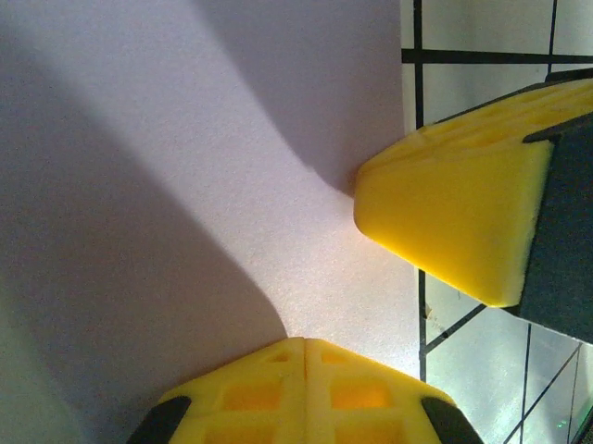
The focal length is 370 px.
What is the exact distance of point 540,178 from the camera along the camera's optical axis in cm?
6.6

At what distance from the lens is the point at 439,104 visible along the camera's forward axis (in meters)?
0.12

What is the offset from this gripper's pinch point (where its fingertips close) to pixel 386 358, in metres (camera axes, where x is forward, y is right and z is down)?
(0.027, 0.029, 0.010)

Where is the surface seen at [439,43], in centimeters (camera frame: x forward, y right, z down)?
(11.1, 4.4, -5.6)

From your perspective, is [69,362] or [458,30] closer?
[69,362]

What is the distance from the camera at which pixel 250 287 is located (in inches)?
3.27

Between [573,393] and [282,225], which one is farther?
[573,393]

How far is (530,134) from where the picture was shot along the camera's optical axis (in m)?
0.07

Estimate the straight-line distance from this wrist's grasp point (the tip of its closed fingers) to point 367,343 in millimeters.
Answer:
29

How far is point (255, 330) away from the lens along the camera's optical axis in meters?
0.09

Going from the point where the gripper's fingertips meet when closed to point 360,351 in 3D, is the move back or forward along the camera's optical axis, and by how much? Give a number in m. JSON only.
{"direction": "forward", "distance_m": 0.018}

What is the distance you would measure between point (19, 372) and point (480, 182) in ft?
0.29

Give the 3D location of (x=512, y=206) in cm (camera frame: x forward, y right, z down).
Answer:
(6.8, 4.1, -0.3)

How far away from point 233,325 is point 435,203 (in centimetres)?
5.1

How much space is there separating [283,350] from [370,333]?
0.04m

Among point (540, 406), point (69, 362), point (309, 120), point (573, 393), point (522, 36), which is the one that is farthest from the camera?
point (573, 393)

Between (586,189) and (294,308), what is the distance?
0.07 meters

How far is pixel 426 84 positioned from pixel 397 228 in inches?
2.09

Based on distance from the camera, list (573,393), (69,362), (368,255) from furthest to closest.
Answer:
(573,393), (368,255), (69,362)

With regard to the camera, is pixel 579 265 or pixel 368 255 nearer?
pixel 579 265

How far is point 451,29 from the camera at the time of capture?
4.50 inches

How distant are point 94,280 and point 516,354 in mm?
212

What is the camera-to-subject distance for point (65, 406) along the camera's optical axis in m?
0.06

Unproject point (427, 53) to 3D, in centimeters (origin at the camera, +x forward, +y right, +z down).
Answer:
(10.9, 4.0, -5.1)

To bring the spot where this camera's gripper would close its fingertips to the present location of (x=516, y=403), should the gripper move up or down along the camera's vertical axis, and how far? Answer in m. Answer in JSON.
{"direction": "down", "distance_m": 0.069}

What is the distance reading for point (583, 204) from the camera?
0.220ft

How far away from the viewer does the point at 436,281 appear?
0.13 meters
